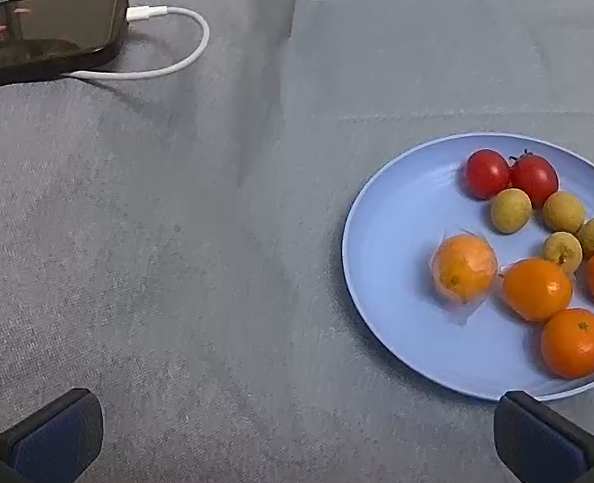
Q: Please compare the surface at x=268, y=313 and the surface at x=282, y=215 and say which is nearer to the camera.
A: The surface at x=268, y=313
Q: Is the gap between the camera and the surface at x=143, y=185 smaller than 7 inches? (Y/N)
A: N
Q: distance from the surface at x=551, y=267 to the surface at x=313, y=241 (inches)?
A: ~5.8 inches
Q: What's the range from the camera to the surface at x=218, y=61 (inches)?
A: ~14.9 inches
